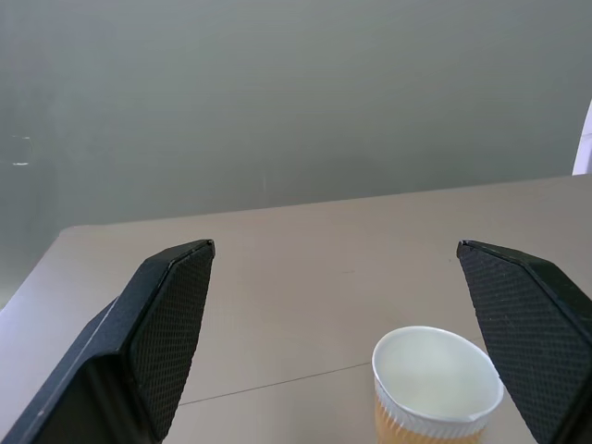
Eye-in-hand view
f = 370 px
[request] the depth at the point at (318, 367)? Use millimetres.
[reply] 345 millimetres
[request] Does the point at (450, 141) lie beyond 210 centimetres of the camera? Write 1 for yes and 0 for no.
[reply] 0
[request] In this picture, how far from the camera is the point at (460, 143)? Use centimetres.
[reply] 86.5 centimetres
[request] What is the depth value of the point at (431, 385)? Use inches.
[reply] 9.5 inches
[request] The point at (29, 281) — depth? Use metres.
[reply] 0.482 metres
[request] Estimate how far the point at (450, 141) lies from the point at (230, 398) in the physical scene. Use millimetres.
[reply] 771 millimetres
